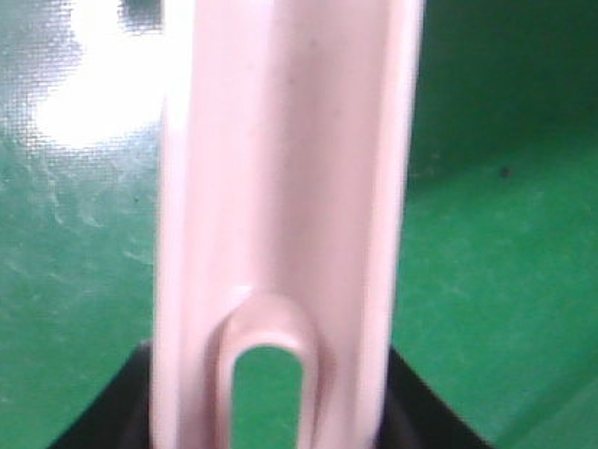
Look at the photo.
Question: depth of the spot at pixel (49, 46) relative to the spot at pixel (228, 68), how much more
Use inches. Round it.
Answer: 2 inches

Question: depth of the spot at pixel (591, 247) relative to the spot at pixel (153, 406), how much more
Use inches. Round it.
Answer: 3 inches

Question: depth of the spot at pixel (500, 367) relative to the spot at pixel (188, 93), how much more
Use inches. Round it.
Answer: 4 inches

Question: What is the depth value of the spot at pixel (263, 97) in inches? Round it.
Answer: 4 inches

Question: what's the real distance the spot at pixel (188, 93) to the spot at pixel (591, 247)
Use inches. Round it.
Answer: 5 inches

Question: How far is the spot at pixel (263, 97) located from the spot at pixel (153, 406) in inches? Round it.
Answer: 2 inches

